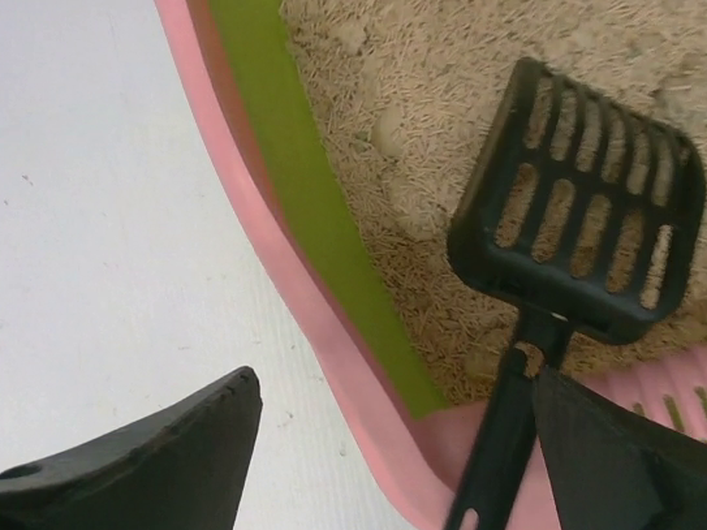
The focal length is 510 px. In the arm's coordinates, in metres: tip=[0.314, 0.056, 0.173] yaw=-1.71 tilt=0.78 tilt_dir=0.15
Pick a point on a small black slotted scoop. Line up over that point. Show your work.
Small black slotted scoop: pixel (576, 210)
Going straight down, the gripper lands at: (467, 312)
Offset right in the image ≈ 0.052 m
Offset up in the image ≈ 0.052 m
Image right, in the arm's axes = (cos(yaw), sin(yaw)) = (cos(-1.71), sin(-1.71)) = (-0.139, -0.990)
Image up, in the arm's axes = (-sin(yaw), cos(yaw)) = (0.990, -0.139)
Move = offset right × image right + offset up × image up = 0.052 × (-0.139, -0.990) + 0.052 × (0.990, -0.139) = (0.044, -0.059) m
Target = tip + move = (0.314, 0.056) + (0.044, -0.059) = (0.358, -0.003) m
Length of the move = √(0.044² + (-0.059)²) = 0.074 m
Lined up already (within 0.02 m)? 0.074 ≥ 0.02, so no
